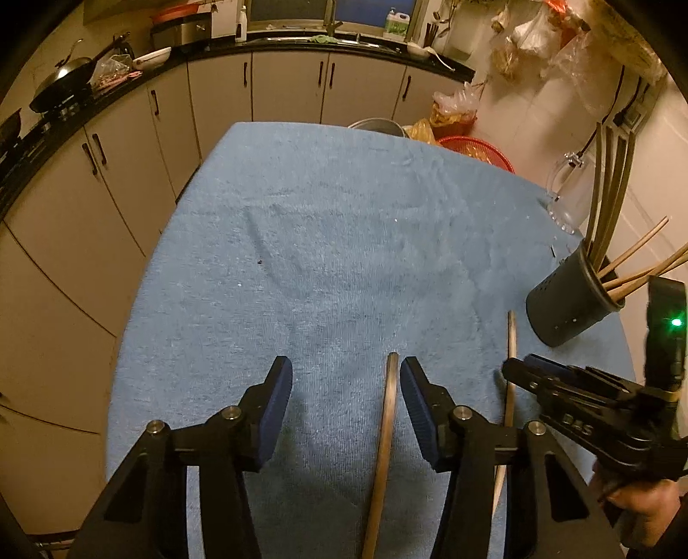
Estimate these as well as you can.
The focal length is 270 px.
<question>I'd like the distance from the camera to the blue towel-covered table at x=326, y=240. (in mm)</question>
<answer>238</answer>
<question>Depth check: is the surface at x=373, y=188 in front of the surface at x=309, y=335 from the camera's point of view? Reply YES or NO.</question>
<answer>NO</answer>
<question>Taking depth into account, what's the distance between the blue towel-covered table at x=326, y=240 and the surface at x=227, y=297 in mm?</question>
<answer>102</answer>
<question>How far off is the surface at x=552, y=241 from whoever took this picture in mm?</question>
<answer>329</answer>
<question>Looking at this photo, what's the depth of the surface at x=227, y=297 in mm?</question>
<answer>193</answer>
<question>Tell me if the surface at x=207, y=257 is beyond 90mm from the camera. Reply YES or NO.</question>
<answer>YES</answer>
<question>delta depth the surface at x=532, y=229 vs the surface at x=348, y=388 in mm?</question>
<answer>152</answer>
